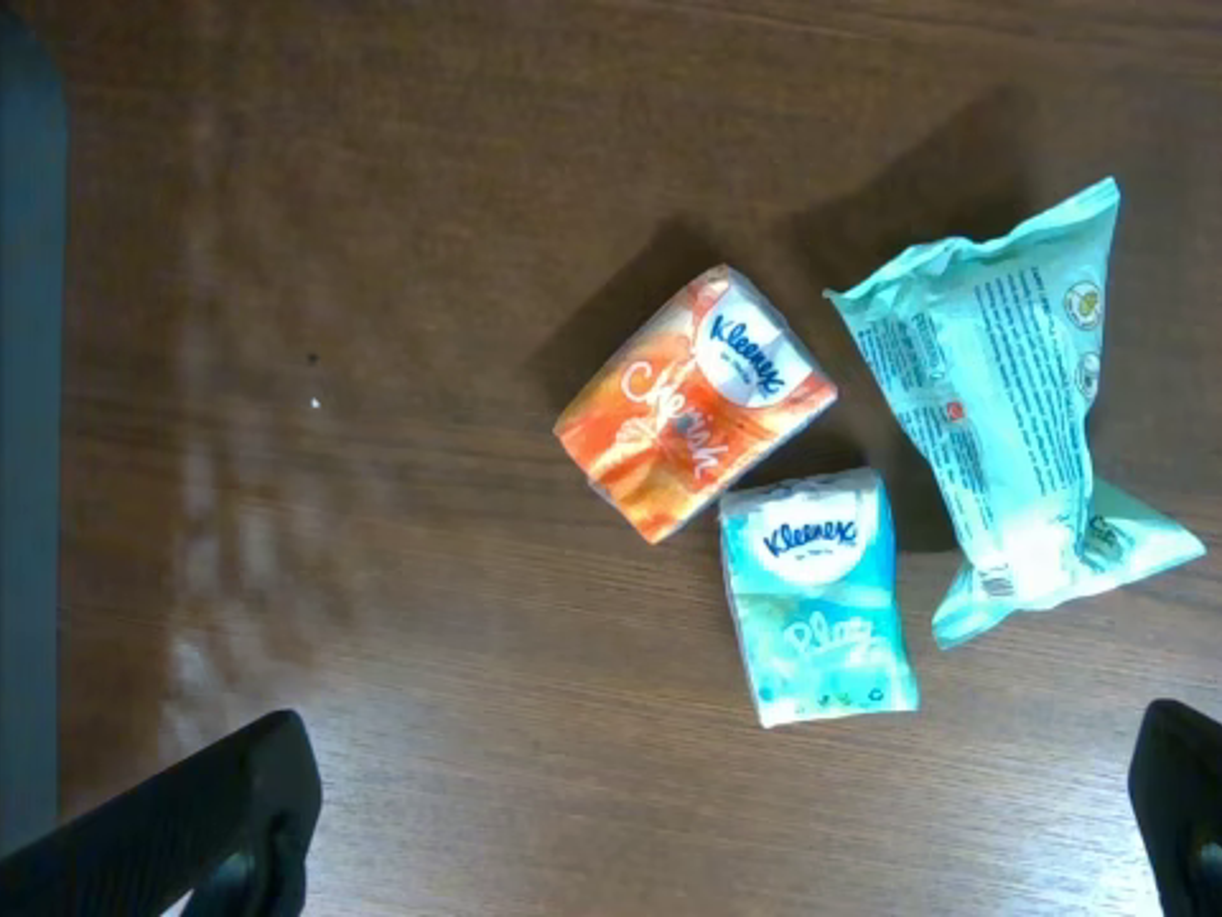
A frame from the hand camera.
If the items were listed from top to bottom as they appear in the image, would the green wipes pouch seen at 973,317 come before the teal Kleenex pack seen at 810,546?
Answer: Yes
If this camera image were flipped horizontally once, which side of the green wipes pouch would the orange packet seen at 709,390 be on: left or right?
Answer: Right
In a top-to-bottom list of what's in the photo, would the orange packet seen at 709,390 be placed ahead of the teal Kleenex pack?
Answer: Yes
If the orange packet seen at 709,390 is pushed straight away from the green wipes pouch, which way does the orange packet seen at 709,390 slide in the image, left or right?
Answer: Left
